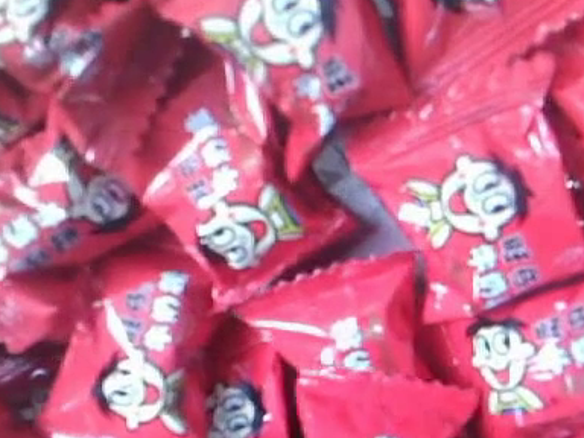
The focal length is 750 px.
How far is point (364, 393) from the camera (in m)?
0.117
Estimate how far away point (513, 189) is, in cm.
10.5
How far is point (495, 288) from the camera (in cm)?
11.2
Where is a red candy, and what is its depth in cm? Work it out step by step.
Position in the image: (123, 409)
Edge pixels: (72, 340), (201, 390)
Span in pixels = sqrt((201 - 72)^2 + (390 - 340)^2) = 138 px
Physical span: about 2.2 cm
Distance from the camera = focal length * physical span / span in pixels = 750 * 2.2 / 138 = 12.0 cm
